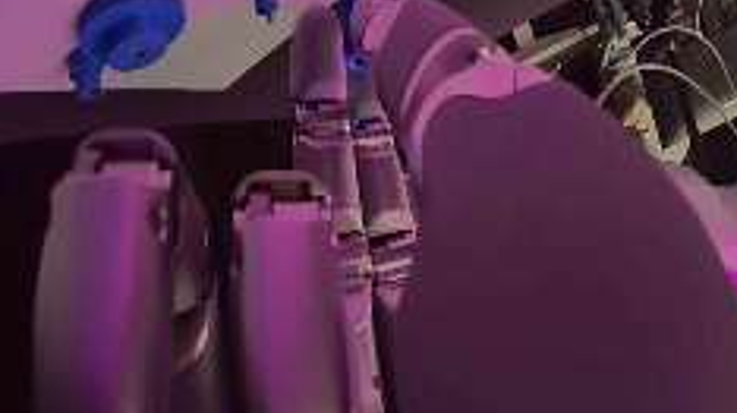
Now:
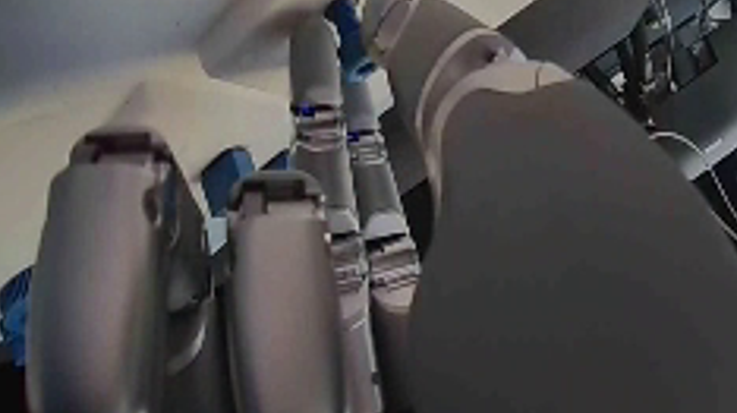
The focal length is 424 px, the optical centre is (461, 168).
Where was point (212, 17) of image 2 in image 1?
out of view
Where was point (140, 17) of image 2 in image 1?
out of view
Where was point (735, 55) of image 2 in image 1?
out of view
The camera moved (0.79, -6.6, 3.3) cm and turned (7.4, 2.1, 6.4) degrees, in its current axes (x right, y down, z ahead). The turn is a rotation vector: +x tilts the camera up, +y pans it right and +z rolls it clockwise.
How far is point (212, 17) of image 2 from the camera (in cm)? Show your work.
Same point in image 1: out of view, so can't triangulate
Estimated depth ≈ 10.5 cm
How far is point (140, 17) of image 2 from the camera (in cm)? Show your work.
Same point in image 1: out of view, so can't triangulate
Estimated depth ≈ 8.6 cm
